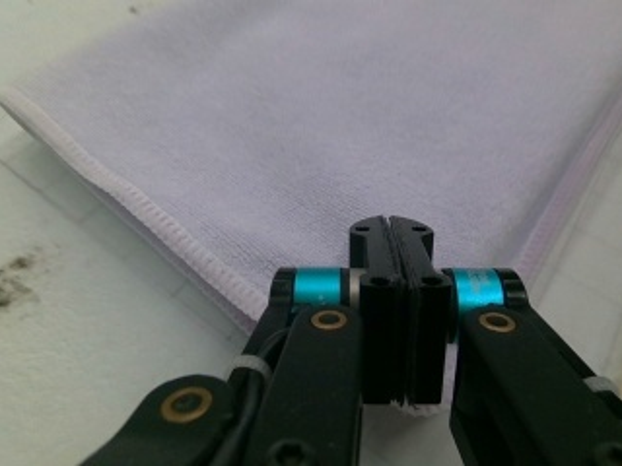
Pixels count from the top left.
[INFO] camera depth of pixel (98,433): 11.2 centimetres
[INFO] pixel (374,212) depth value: 13.7 centimetres
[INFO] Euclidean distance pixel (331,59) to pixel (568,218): 11.9 centimetres
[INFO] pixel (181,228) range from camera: 12.2 centimetres
